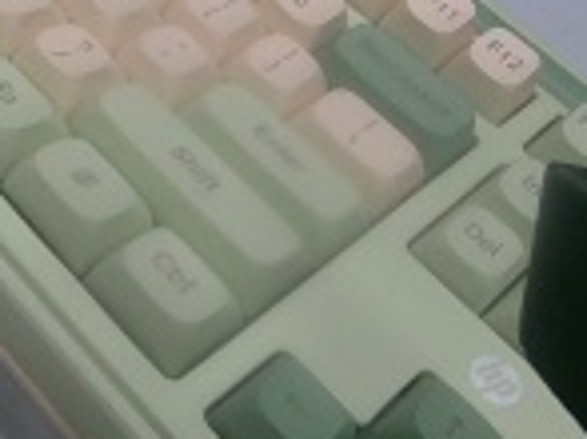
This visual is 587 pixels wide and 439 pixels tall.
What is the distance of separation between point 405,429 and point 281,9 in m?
0.10

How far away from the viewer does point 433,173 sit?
188 millimetres

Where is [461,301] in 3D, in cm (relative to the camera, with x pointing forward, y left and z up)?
(17.1, -3.1, -1.5)

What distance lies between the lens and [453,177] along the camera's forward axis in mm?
190

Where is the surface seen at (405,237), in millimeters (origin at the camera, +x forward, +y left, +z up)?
(175, -21, -3)

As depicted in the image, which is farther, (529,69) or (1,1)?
(529,69)

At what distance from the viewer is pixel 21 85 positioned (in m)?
0.16

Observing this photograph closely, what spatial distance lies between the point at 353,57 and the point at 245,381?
81mm

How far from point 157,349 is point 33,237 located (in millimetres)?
29

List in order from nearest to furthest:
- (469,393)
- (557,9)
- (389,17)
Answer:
(469,393) < (389,17) < (557,9)

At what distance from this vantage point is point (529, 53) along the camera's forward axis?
0.680ft

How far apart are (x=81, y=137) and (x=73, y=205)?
2.0 centimetres

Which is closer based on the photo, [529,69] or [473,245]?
[473,245]

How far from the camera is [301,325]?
155 mm

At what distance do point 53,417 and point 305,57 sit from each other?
92mm

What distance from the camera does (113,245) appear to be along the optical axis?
0.480 feet

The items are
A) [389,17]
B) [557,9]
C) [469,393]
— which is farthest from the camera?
[557,9]

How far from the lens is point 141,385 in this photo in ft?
0.45

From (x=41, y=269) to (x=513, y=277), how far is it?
3.53 inches

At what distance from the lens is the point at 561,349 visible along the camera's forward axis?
9.7 cm

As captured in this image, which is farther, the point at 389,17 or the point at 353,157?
the point at 389,17

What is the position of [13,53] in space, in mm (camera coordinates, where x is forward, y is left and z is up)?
(164, 55, 33)

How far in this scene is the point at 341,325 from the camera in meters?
0.16
